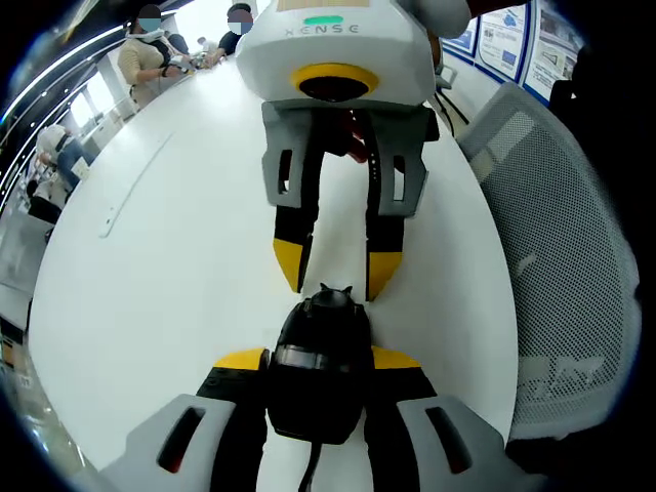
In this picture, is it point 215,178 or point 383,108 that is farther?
point 215,178

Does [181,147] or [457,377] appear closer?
[457,377]

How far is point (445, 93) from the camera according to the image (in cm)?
169.0

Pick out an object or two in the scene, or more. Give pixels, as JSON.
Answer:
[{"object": "grey mesh chair", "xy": [559, 267]}]

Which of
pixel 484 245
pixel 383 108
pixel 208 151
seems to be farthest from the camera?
pixel 208 151

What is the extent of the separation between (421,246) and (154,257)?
0.30 m

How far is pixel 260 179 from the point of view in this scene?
0.24 metres

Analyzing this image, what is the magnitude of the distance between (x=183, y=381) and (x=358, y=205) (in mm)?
248

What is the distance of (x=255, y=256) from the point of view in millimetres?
201

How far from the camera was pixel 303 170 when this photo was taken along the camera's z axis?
11.2cm

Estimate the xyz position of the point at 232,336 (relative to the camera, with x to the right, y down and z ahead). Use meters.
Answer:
(-0.084, 0.070, 0.167)

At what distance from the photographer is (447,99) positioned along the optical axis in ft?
5.38

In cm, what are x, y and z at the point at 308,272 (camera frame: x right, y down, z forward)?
(-1.8, 1.4, 18.8)

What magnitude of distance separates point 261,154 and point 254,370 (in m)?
0.27

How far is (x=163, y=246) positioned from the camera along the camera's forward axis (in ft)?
0.69

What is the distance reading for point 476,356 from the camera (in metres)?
0.15

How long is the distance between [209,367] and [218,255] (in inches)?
4.36

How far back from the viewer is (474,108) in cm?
134.8
